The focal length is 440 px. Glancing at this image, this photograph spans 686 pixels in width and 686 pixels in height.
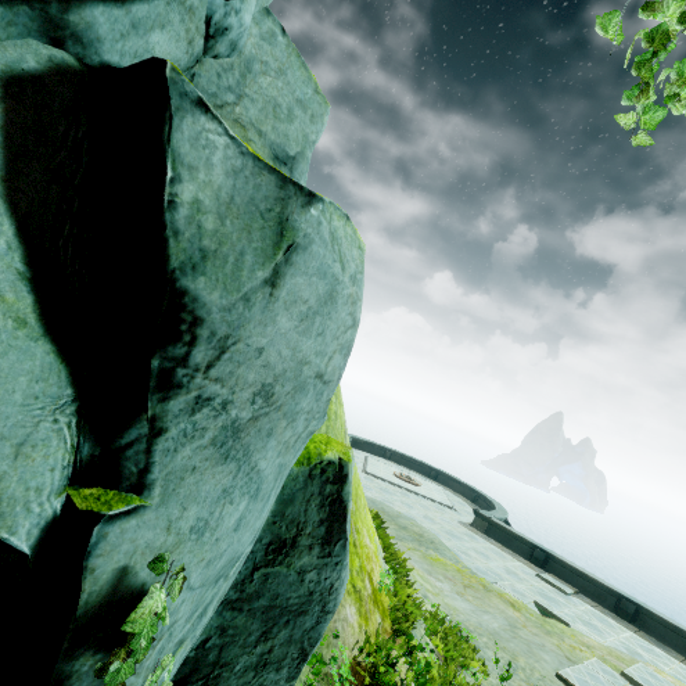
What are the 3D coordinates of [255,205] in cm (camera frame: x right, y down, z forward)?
(-44, -68, 230)

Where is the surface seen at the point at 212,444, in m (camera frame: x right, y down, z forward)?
(-0.69, 0.54, 2.29)

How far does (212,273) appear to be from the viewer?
2.11 m

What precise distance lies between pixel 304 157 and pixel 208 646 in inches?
146

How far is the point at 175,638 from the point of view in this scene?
2.42m

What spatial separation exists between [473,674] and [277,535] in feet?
22.0

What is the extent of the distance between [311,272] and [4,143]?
1.43 meters

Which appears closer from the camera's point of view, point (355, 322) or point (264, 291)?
point (264, 291)

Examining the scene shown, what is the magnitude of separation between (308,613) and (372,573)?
3.47 metres

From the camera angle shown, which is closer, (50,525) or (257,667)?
(50,525)

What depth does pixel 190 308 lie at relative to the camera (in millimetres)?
2019

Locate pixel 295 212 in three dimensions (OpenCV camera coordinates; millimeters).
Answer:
(-253, -686, 2438)

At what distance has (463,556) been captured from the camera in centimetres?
1636

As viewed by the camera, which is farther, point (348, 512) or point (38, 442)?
point (348, 512)

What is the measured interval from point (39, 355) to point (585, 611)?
66.1ft

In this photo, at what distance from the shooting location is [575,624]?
46.7 ft

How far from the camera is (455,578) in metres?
12.5

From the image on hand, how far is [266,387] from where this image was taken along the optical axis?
8.28 feet

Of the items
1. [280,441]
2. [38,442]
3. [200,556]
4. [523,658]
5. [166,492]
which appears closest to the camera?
[38,442]

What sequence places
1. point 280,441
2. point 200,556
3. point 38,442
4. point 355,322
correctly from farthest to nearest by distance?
1. point 355,322
2. point 280,441
3. point 200,556
4. point 38,442

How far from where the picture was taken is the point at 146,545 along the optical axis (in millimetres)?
2016

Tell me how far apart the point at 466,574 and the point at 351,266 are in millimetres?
13270

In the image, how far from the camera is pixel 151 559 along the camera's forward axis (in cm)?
206
